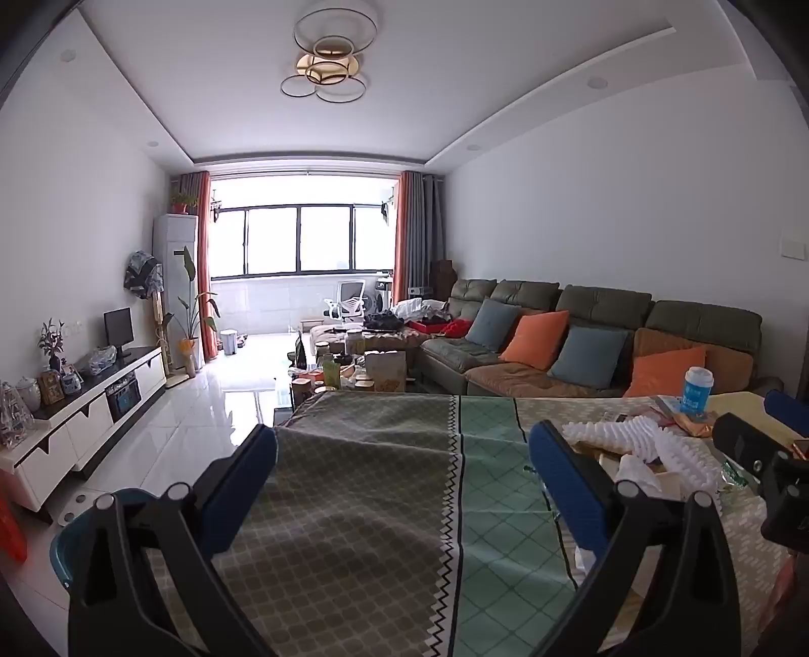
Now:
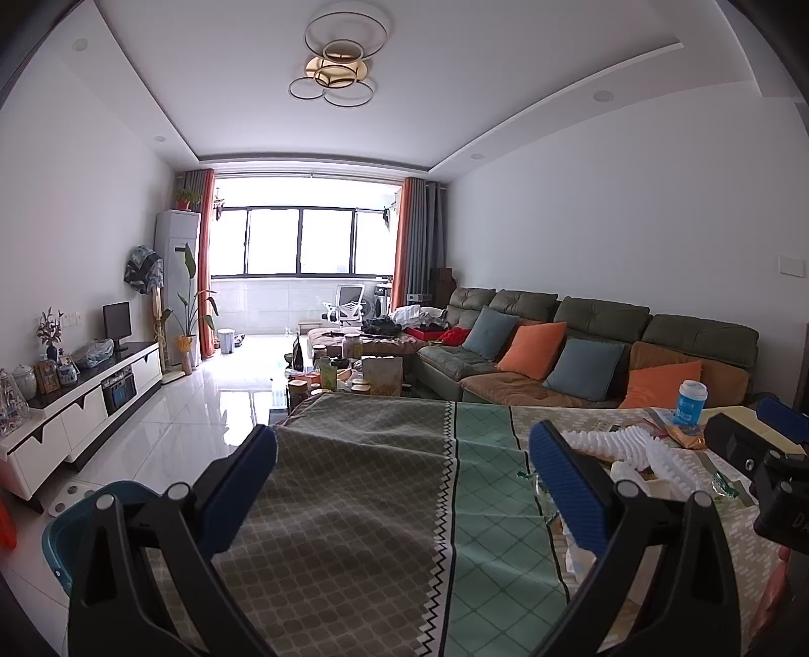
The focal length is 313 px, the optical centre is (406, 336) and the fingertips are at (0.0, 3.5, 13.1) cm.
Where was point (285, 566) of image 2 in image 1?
[289, 570]
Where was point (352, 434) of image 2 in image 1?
[355, 433]
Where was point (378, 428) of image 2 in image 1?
[382, 426]
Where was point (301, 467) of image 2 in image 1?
[304, 468]
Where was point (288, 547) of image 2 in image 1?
[292, 551]
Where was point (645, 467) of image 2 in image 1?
[654, 459]
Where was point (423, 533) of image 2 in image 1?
[429, 532]
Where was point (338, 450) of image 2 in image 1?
[341, 450]
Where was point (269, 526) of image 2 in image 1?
[273, 530]
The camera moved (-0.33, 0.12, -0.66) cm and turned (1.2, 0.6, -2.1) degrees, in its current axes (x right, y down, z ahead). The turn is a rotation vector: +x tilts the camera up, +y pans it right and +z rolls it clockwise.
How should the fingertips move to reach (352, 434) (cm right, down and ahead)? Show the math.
Match in image 1: (355, 433)
Lens distortion: small
Corrected for the turn = (355, 433) rotated by (-1.2, -0.6, 2.1) degrees = (348, 438)
Parallax in x = 348 - 352 = -4 px, too small to triangulate
Depth ~ 34.7 cm
Right of the camera ~ -6.3 cm
Down from the camera ~ 11.5 cm
Offset = (right, down, depth) - fingertips = (-6.3, 11.5, 34.7) - (0.0, 3.5, 13.1) = (-6.3, 8.0, 21.6) cm
Is that point where the fingertips would close? no
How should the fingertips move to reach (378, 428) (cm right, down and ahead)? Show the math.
Match in image 1: (382, 426)
Lens distortion: small
Corrected for the turn = (382, 426) rotated by (-1.2, -0.6, 2.1) degrees = (375, 432)
Parallax in y = 432 - 428 = 4 px, too small to triangulate
Depth ~ 37.3 cm
Right of the camera ~ -3.4 cm
Down from the camera ~ 11.4 cm
Offset = (right, down, depth) - fingertips = (-3.4, 11.4, 37.3) - (0.0, 3.5, 13.1) = (-3.4, 7.9, 24.2) cm
Is that point where the fingertips would close? no
